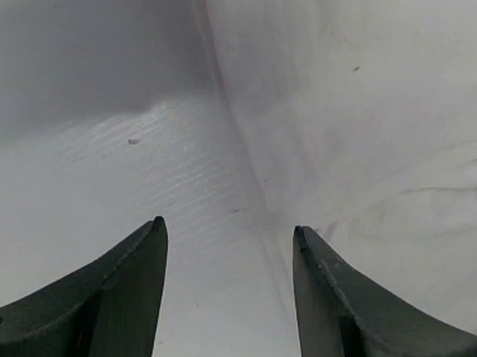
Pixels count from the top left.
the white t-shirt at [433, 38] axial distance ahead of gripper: 3 inches.
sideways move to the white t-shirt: Right by 3 inches.
